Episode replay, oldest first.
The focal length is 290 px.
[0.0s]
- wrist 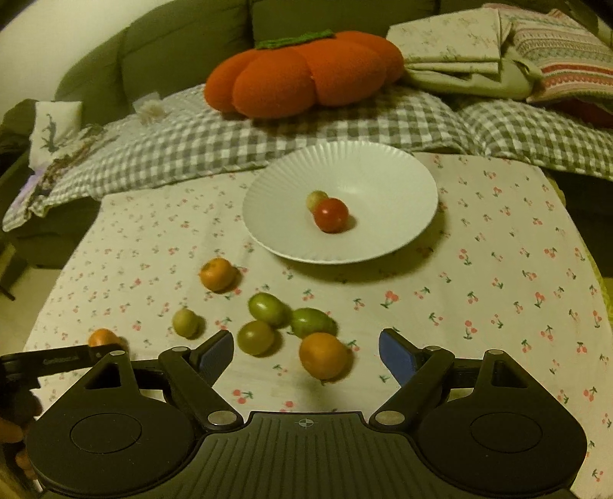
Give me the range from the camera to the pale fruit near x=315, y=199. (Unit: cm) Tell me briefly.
Maybe 31.5 cm.

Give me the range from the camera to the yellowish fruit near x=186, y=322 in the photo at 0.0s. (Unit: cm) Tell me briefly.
That's 24.9 cm.

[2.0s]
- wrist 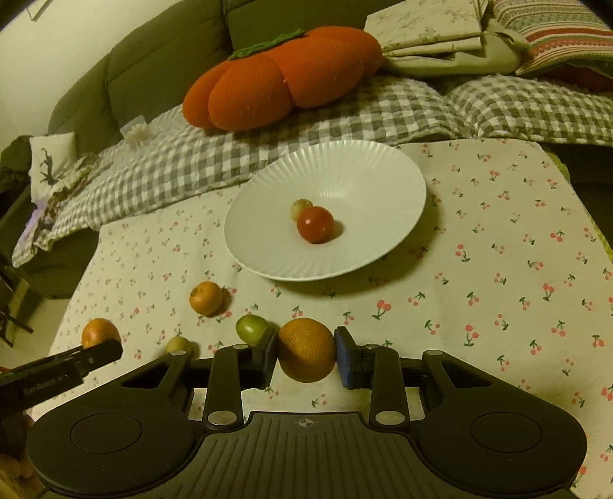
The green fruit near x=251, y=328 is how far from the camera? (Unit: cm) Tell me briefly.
I'd estimate 23.4 cm.

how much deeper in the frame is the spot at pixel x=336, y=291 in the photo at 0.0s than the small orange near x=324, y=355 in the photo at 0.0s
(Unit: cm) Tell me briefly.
About 6.6 cm.

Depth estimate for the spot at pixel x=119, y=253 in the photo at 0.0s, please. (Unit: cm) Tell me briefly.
37.5 cm.

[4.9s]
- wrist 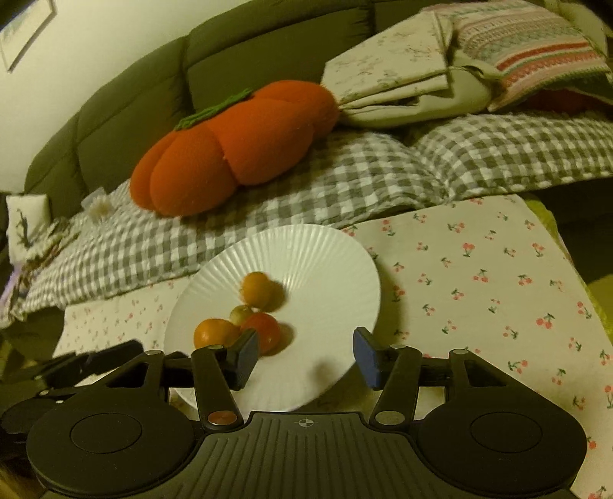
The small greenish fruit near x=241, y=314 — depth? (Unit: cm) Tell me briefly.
Estimated at 26.4 cm.

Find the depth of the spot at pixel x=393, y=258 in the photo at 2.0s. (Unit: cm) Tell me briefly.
Its depth is about 25.8 cm.

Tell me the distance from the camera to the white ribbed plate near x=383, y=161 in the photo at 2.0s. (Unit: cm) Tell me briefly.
I'd say 30.1 cm.

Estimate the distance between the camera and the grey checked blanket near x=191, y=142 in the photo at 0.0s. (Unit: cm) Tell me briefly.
It's 44.1 cm away.

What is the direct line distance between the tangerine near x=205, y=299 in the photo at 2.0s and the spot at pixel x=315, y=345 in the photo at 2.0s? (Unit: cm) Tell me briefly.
Approximately 17.9 cm.

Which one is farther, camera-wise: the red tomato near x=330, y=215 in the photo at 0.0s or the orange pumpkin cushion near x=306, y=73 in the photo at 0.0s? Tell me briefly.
The orange pumpkin cushion, by depth.

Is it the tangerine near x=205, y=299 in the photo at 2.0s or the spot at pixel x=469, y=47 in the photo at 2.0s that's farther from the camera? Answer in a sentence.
The spot at pixel x=469, y=47 in the photo at 2.0s is farther.

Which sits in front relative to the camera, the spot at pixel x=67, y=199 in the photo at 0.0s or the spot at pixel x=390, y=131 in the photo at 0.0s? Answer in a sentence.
The spot at pixel x=390, y=131 in the photo at 0.0s is in front.

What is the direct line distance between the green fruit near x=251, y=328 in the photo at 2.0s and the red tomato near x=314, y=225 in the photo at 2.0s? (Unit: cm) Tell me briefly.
Around 11.5 cm.

